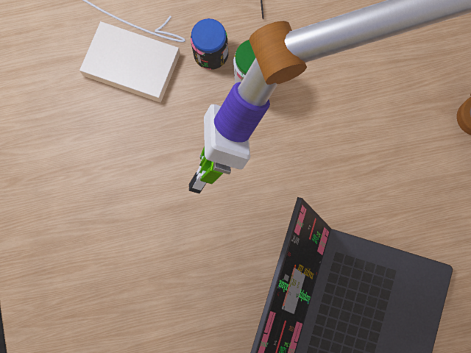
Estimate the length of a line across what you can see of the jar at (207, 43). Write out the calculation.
True span: about 6.5 cm
Opposite edges: (191, 45), (227, 42)
Span in the image = sqrt((227 - 191)^2 + (45 - 42)^2) = 36 px
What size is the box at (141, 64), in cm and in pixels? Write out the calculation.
True span: about 16.5 cm
Opposite edges: (89, 47), (171, 75)
Span in the image = sqrt((171 - 89)^2 + (75 - 47)^2) = 87 px
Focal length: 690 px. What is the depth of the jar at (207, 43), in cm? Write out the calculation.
Distance = focal length * true span / span in the image = 690 * 6.5 / 36 = 124.6 cm
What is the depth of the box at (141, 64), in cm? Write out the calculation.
Distance = focal length * true span / span in the image = 690 * 16.5 / 87 = 130.9 cm
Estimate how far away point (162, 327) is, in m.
1.217
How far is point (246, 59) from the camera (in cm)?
117.2
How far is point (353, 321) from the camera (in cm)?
120.0
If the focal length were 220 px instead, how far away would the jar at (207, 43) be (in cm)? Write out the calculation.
Distance = focal length * true span / span in the image = 220 * 6.5 / 36 = 39.7 cm
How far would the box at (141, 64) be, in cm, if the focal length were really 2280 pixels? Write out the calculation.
Distance = focal length * true span / span in the image = 2280 * 16.5 / 87 = 432.4 cm
